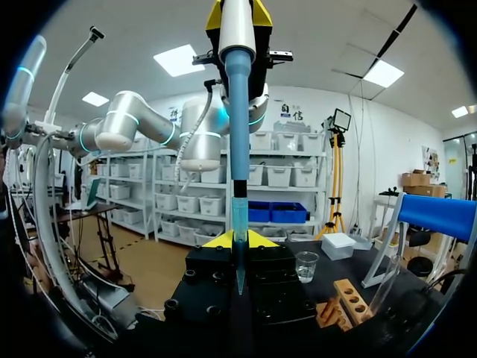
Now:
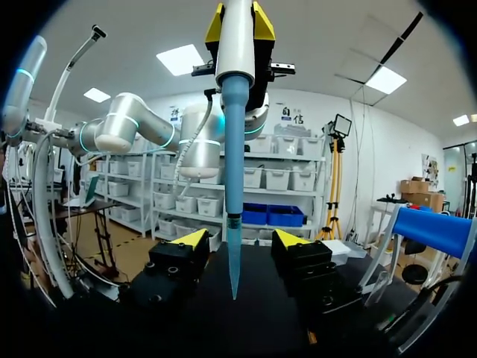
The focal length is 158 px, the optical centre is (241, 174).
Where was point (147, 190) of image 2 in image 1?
[149, 192]
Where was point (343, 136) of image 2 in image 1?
[343, 131]
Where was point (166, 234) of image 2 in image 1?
[169, 235]
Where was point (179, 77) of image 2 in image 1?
[177, 77]
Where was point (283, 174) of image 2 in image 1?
[284, 170]
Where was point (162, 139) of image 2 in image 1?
[163, 137]
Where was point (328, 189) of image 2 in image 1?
[330, 184]
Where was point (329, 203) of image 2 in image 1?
[332, 199]
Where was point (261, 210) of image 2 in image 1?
[264, 208]
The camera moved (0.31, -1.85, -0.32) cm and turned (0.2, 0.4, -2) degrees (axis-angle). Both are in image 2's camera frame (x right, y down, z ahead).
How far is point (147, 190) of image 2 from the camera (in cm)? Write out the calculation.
Same point in image 1: (149, 192)
Lens distortion: too large to triangulate
Depth ≈ 249.1 cm
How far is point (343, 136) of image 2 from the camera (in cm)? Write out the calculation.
Same point in image 1: (343, 131)
Lens distortion: too large to triangulate
Depth ≈ 160.5 cm
